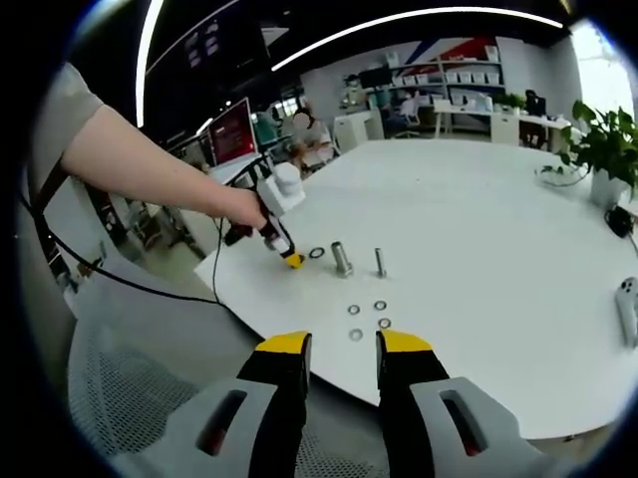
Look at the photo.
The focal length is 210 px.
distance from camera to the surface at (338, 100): 182.3 inches.
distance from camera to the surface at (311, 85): 176.6 inches.
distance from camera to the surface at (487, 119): 126.8 inches.
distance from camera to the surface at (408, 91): 161.7 inches.
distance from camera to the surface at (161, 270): 92.2 inches.
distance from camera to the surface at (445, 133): 150.7 inches.
